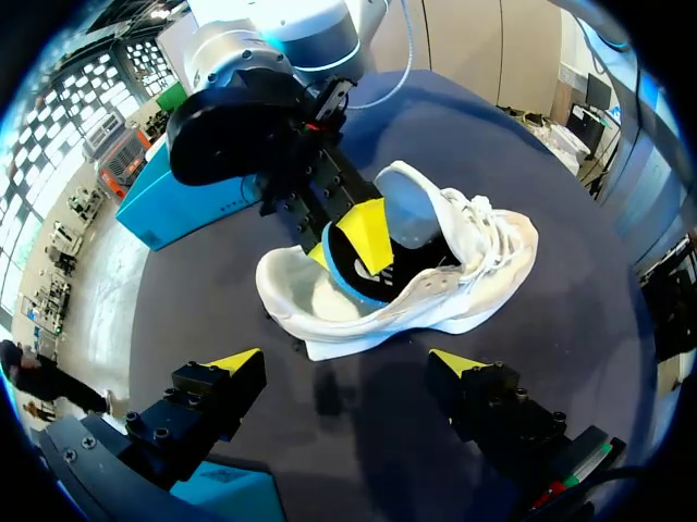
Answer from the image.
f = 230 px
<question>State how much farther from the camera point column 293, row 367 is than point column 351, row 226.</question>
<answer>About 10.3 cm</answer>
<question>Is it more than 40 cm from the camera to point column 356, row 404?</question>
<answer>No</answer>
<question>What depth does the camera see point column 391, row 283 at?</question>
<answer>About 14.8 cm</answer>
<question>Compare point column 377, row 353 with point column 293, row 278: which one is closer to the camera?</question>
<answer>Point column 293, row 278</answer>
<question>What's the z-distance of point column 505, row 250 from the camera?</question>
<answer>About 16.4 cm</answer>
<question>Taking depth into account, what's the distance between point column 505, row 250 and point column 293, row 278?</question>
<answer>About 17.9 cm</answer>
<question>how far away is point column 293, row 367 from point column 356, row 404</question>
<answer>About 7.9 cm</answer>
